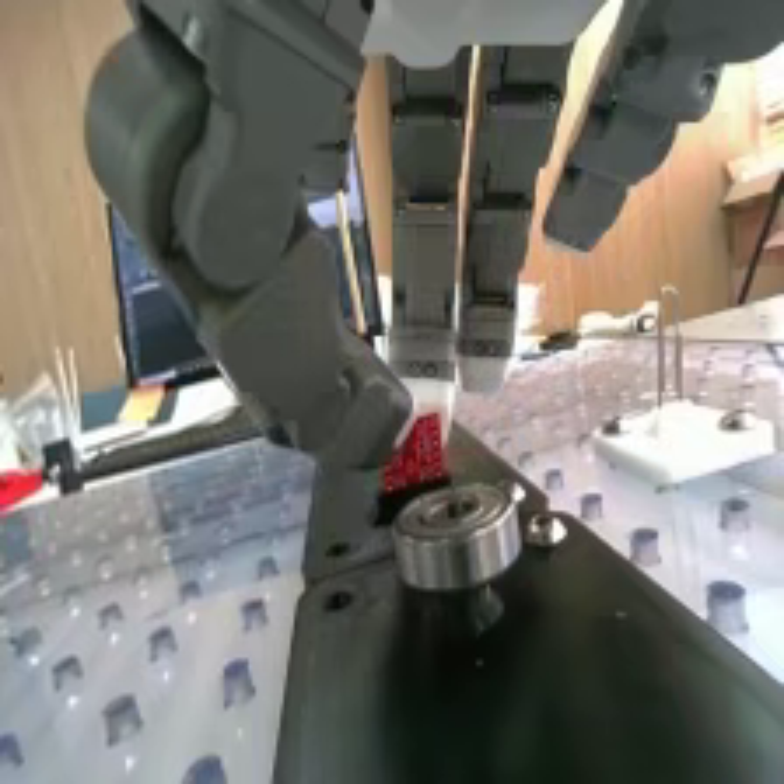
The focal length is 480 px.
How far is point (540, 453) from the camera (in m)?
0.190
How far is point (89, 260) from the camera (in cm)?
249.7
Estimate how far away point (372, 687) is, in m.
0.080
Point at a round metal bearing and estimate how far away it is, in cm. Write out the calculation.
Location: (463, 537)
Opposite edges: (395, 549), (516, 529)
Size in pixels = √((516 - 395)² + (549 - 529)²) = 123 px
Actual size ≈ 2.2 cm
Depth = focal length · actual size / size in pixels = 480 · 2.2 / 123 = 8.6 cm
